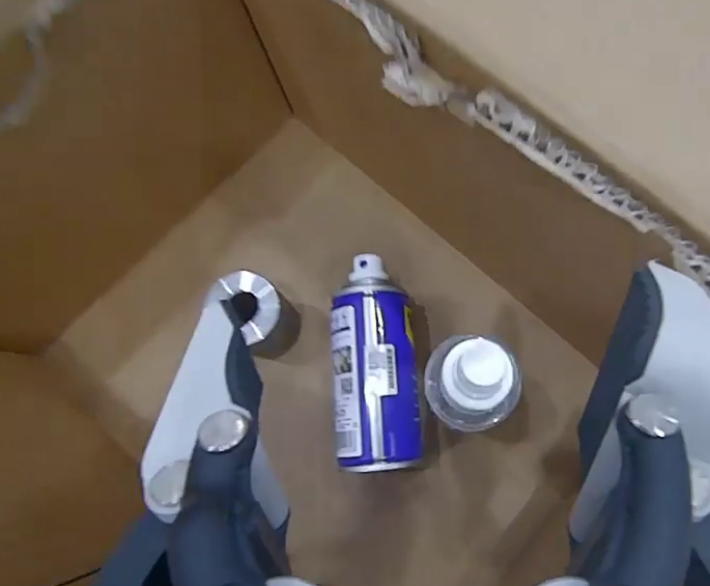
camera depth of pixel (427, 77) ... 0.183 meters
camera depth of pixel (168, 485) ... 0.089 meters
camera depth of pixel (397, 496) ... 0.282 meters
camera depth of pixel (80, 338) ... 0.337 meters
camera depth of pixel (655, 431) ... 0.072 meters
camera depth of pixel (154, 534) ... 0.093 meters
